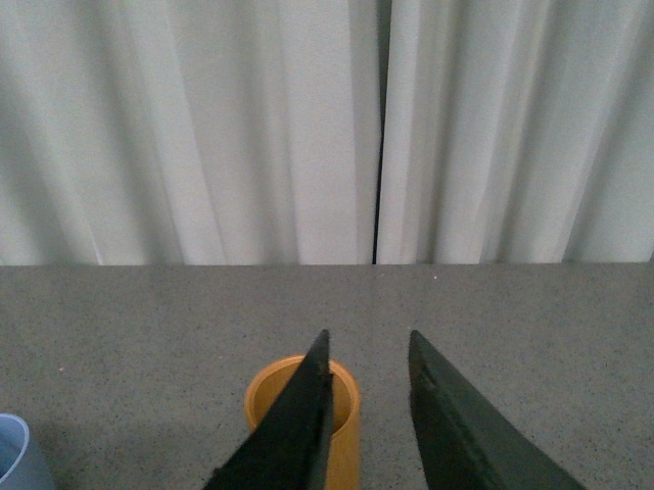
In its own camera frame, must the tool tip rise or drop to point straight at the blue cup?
I'd say down.
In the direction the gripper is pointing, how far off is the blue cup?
0.089 m from the fingertips.
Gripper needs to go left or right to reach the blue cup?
Confirmed: left.
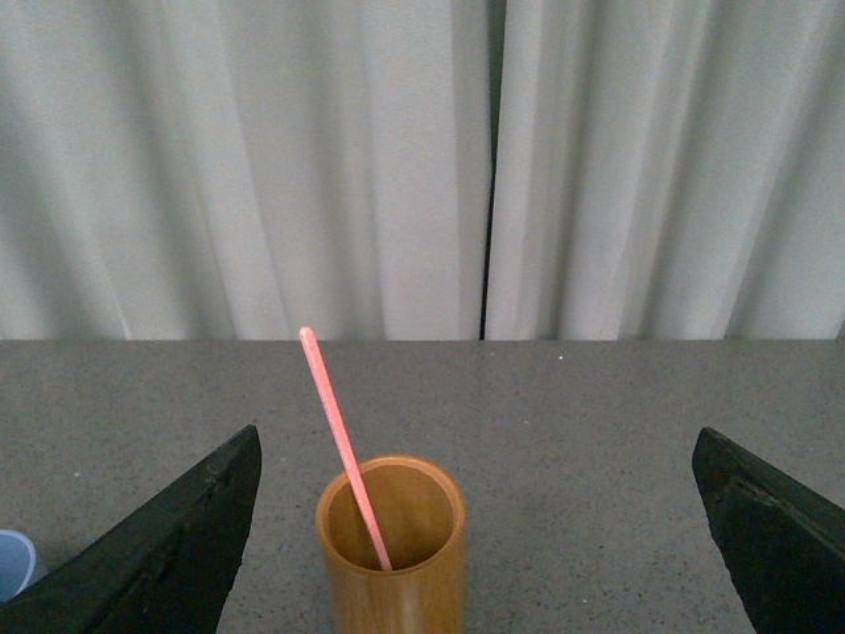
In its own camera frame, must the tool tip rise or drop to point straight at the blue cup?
I'd say down.
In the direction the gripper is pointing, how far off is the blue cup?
0.118 m from the fingertips.
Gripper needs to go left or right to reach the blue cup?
Confirmed: left.
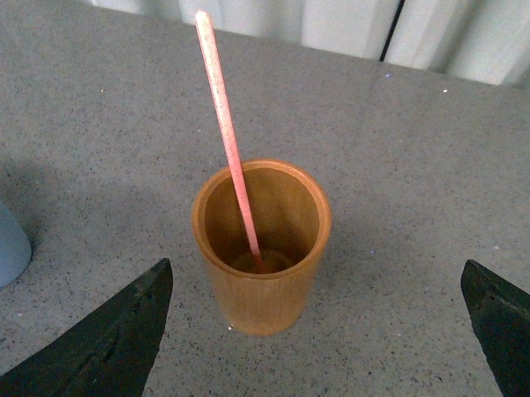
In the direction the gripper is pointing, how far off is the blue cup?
0.146 m from the fingertips.
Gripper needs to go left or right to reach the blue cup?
Confirmed: left.
